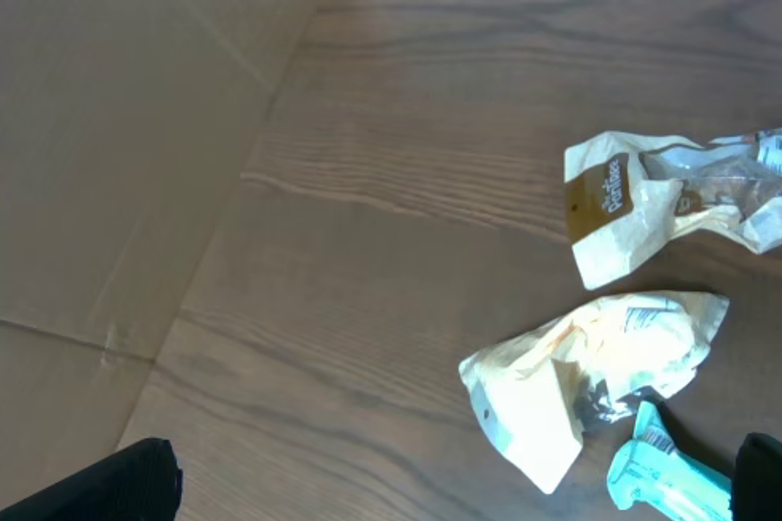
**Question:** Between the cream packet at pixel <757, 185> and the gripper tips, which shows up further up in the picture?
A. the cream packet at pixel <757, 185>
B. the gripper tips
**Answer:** A

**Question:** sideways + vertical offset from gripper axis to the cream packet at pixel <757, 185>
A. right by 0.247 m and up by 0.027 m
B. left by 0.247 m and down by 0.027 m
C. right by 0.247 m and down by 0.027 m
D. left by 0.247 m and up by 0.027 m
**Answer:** C

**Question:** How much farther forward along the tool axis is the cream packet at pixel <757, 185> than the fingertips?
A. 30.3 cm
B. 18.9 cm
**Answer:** A

